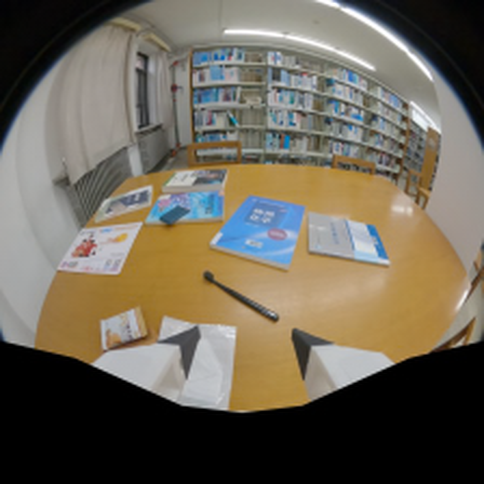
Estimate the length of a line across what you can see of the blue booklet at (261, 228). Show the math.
True span ≈ 19.5 cm
Edge pixels: (230, 220), (297, 238)
Span in pixels = √((297 − 230)² + (238 − 220)²) = 69 px
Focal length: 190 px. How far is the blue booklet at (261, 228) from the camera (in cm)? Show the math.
Distance from the camera = focal length × true span / span in pixels = 190 × 19.5 / 69 = 53.7 cm
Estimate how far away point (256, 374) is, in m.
0.25
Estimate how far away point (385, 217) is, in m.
0.61
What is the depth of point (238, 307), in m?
0.35
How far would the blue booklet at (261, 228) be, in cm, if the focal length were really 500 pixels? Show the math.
Distance from the camera = focal length × true span / span in pixels = 500 × 19.5 / 69 = 141.3 cm
